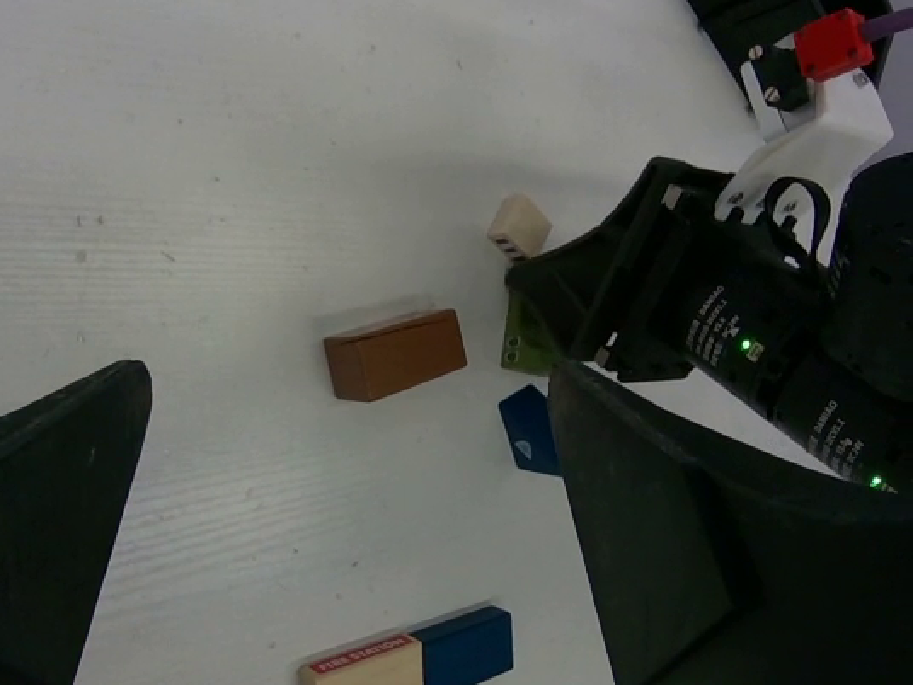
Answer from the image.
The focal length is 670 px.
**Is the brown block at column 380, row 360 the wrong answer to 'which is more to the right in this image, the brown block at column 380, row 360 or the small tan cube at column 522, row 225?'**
yes

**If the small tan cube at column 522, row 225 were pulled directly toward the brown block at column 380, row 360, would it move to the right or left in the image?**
left

